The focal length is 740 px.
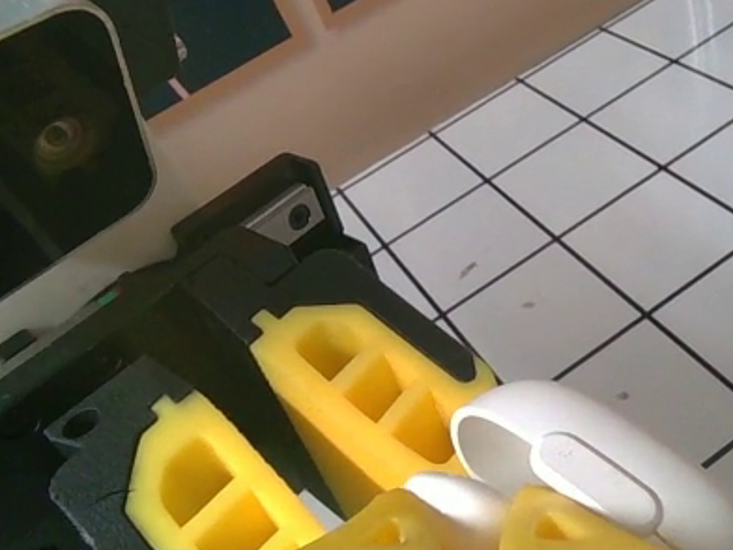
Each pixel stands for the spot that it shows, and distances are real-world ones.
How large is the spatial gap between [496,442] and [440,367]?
0.089 feet

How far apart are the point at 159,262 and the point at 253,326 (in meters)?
0.04

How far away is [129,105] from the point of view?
11.1 cm

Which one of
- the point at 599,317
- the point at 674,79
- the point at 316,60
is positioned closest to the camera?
the point at 599,317

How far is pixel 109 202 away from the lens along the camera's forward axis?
0.12m

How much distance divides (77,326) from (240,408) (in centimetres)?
3.4

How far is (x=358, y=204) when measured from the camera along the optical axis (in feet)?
2.14

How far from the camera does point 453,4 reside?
71.3 centimetres

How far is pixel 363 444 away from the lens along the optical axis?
11.7 cm

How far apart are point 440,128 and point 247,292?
570 millimetres

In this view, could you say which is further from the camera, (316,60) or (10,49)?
(316,60)

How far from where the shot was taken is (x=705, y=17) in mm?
642

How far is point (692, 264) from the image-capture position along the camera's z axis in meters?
0.46

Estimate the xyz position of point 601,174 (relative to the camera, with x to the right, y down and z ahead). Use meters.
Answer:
(0.181, -0.077, 0.554)

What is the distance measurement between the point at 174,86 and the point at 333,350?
57.2 centimetres

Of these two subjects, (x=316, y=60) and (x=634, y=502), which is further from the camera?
(x=316, y=60)

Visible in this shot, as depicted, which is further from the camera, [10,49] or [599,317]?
[599,317]

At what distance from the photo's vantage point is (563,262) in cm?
51.0

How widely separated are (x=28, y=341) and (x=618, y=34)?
2.163 ft

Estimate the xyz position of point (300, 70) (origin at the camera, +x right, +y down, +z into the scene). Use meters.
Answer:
(-0.060, -0.188, 0.688)

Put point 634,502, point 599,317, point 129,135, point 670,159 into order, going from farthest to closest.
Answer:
point 670,159, point 599,317, point 129,135, point 634,502

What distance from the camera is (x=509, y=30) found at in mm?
750

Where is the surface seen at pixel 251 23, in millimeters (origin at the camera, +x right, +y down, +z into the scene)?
(-98, -218, 653)
